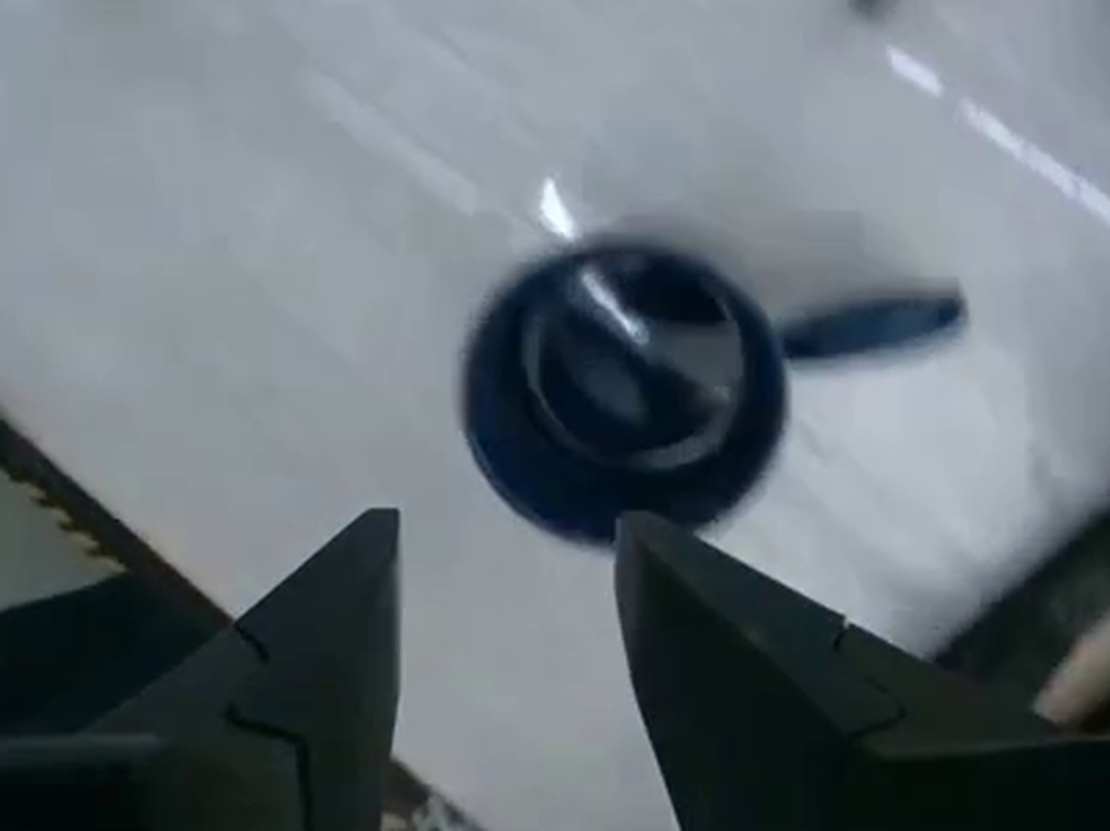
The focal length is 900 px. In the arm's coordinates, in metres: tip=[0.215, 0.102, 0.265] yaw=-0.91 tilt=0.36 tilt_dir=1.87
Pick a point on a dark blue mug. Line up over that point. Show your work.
Dark blue mug: at (625, 374)
Where the gripper would land: (687, 318)
Offset right in the image ≈ -0.019 m
Offset up in the image ≈ -0.019 m
Image right, in the arm's axes = (cos(yaw), sin(yaw)) = (cos(-0.91), sin(-0.91)) = (0.614, -0.790)
Image up, in the arm's axes = (-sin(yaw), cos(yaw)) = (0.790, 0.614)
Move = offset right × image right + offset up × image up = -0.019 × (0.614, -0.790) + (-0.019) × (0.790, 0.614) = (-0.027, 0.003) m
New position = tip + move = (0.215, 0.102) + (-0.027, 0.003) = (0.188, 0.105) m
Distance to move = √((-0.027)² + 0.003²) = 0.027 m
Lined up to begin with (within 0.02 m)? 0.027 ≥ 0.02, so no
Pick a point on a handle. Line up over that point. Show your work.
Handle: at (882, 324)
Where the gripper would land: (687, 318)
Offset right in the image ≈ 0.061 m
Offset up in the image ≈ -0.001 m
Image right, in the arm's axes = (cos(yaw), sin(yaw)) = (cos(-0.91), sin(-0.91)) = (0.614, -0.790)
Image up, in the arm's axes = (-sin(yaw), cos(yaw)) = (0.790, 0.614)
Move = offset right × image right + offset up × image up = 0.061 × (0.614, -0.790) + (-0.001) × (0.790, 0.614) = (0.037, -0.049) m
New position = tip + move = (0.215, 0.102) + (0.037, -0.049) = (0.252, 0.053) m
Distance to move = √(0.037² + (-0.049)²) = 0.061 m
Lined up to begin with (within 0.02 m)? 0.061 ≥ 0.02, so no
